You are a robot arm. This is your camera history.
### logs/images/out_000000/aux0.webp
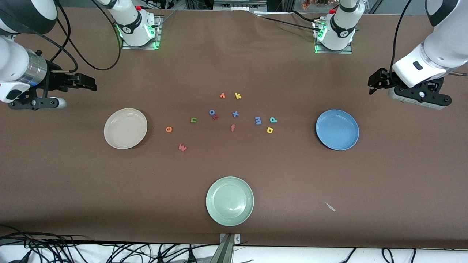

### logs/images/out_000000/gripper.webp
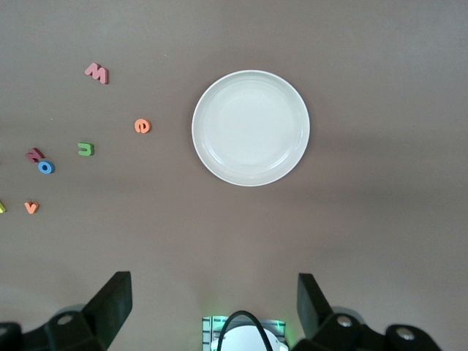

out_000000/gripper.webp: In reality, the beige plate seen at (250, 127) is 19.9 cm wide.
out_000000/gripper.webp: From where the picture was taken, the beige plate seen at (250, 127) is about 49.6 cm away.
